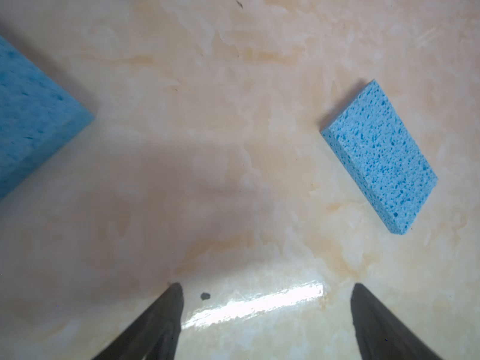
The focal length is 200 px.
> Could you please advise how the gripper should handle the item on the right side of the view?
Grip it gently by opposite sides.
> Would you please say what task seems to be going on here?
Possibly picking up or moving sponges.
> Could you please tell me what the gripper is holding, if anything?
Nothing; it's empty.
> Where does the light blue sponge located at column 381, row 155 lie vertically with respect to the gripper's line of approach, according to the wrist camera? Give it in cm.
up by 2
